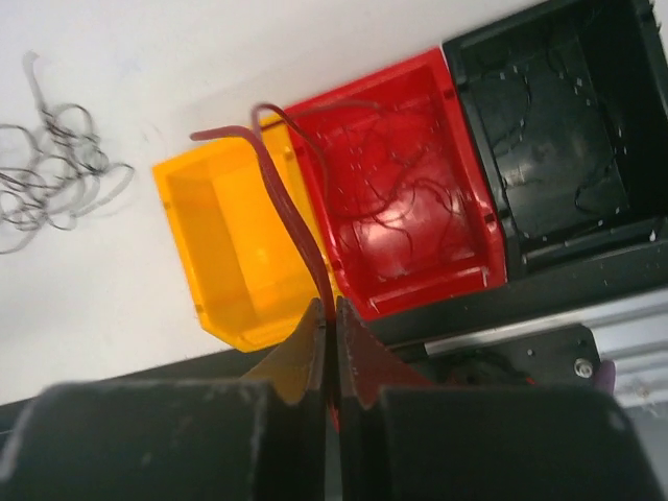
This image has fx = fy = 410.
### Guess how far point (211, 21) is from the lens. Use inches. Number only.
15.2

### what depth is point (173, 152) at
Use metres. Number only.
0.409

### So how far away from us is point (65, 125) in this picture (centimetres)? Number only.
43.4

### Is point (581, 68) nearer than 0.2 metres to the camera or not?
No.

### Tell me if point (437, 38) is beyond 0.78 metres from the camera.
No.

